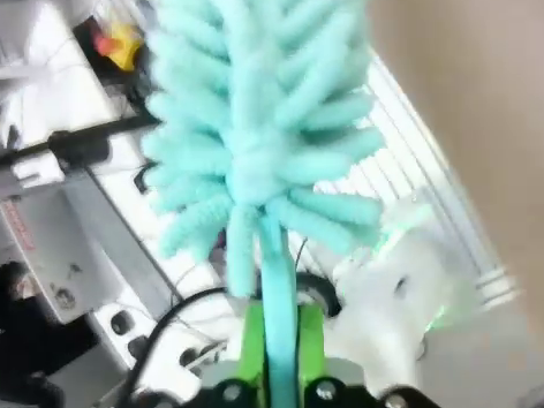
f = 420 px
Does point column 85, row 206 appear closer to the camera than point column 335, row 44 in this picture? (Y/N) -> N.
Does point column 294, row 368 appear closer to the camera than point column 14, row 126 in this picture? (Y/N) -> Y.
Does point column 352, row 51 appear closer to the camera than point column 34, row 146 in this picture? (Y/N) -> Y.
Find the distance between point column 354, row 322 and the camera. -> About 46.4 cm.
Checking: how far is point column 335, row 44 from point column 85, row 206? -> About 98.9 cm.
